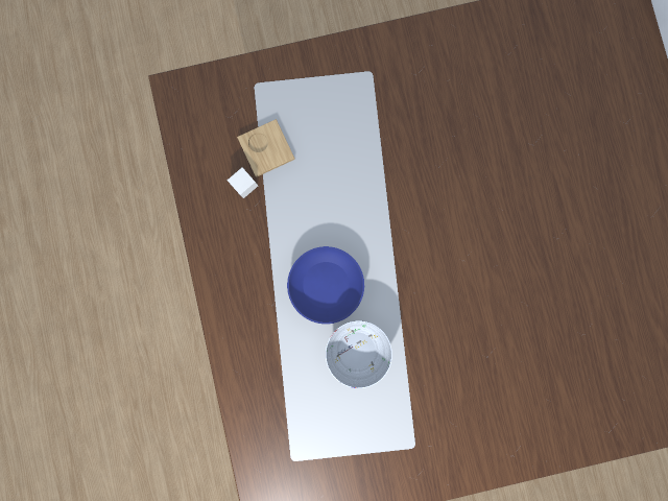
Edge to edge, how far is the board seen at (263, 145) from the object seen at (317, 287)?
about 16.2cm

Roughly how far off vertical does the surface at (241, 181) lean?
about 90 deg

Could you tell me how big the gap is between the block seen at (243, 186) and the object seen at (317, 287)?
about 14.6cm

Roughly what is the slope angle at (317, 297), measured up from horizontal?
about 0 deg

